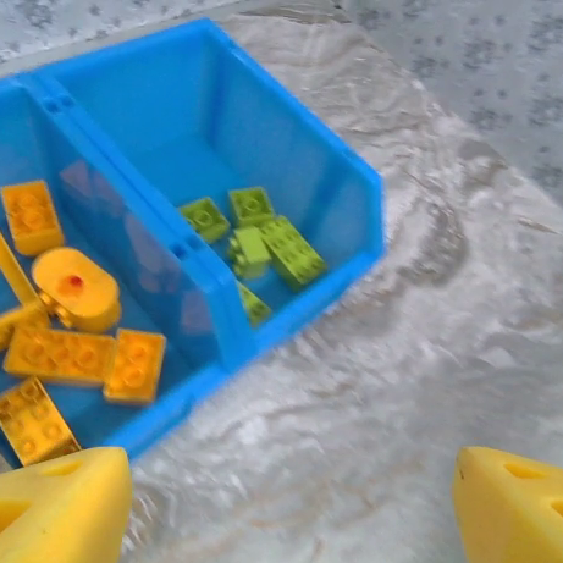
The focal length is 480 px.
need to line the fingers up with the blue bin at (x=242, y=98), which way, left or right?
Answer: Left.
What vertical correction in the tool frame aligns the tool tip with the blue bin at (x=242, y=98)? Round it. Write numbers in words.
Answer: Up by five centimetres.
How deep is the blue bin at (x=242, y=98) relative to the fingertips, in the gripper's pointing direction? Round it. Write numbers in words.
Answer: Thirty-seven centimetres.
